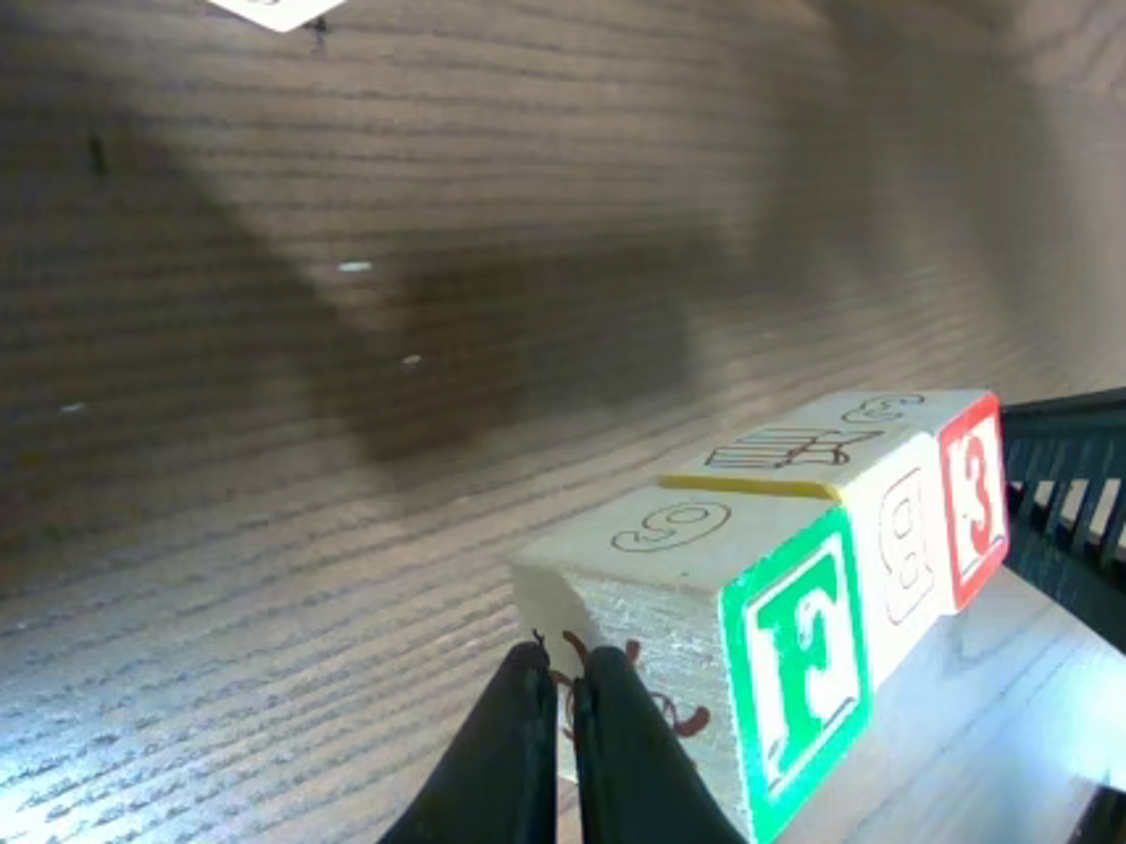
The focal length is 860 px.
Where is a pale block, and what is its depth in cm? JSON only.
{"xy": [701, 579], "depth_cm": 8.7}
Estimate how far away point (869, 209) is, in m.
0.25
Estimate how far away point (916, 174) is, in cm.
27.4
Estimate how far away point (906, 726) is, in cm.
28.7
